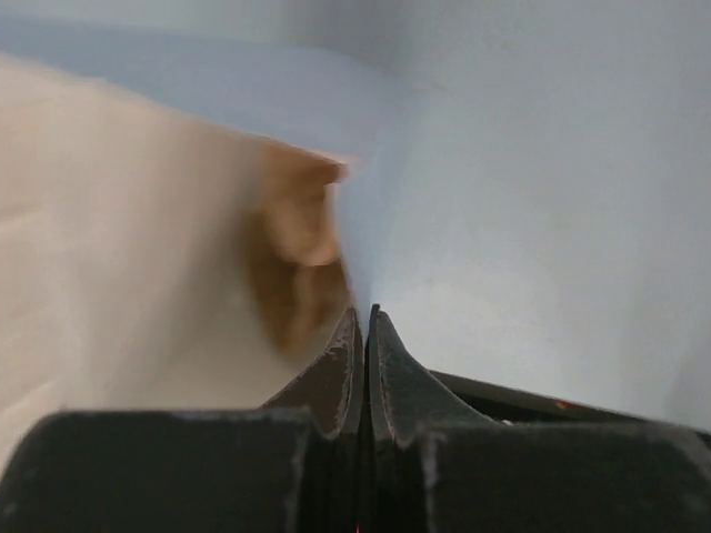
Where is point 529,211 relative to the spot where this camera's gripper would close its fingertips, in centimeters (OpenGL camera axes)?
(13.9, 6.2, -23.9)

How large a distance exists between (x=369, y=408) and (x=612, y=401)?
1.393 ft

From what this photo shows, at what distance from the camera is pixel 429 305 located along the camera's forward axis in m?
0.433

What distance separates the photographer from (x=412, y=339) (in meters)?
0.447

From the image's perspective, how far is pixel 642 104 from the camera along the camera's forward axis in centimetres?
34.7

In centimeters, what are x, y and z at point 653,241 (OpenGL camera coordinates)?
(24.0, 2.0, -37.4)

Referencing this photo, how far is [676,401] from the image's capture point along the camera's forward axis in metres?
0.409

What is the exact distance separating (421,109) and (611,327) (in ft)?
0.804

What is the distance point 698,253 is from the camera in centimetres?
36.9

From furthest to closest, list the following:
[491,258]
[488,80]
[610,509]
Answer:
1. [491,258]
2. [488,80]
3. [610,509]

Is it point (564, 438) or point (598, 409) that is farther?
point (598, 409)

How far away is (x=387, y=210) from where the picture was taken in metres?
0.415

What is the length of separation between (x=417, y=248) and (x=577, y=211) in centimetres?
13.4

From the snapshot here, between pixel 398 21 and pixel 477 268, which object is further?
pixel 477 268

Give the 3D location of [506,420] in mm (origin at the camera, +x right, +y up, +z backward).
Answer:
(144, -147, -451)

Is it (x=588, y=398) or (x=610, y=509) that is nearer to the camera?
(x=610, y=509)

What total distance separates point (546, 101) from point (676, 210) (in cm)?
13.3

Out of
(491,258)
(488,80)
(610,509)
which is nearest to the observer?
(610,509)

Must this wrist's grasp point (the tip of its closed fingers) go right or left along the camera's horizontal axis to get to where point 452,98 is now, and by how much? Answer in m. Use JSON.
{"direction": "right", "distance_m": 0.074}

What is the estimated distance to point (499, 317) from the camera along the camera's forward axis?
1.384 feet

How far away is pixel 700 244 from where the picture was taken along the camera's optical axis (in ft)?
1.204

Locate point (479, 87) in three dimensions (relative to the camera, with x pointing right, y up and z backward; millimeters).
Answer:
(97, 140, -369)

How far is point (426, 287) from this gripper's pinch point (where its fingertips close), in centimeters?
28.5

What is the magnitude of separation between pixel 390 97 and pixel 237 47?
5.33 inches

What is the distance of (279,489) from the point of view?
31mm

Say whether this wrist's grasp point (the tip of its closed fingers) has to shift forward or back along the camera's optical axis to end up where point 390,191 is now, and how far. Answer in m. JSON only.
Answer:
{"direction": "forward", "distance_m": 0.260}

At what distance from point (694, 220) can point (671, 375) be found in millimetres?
138
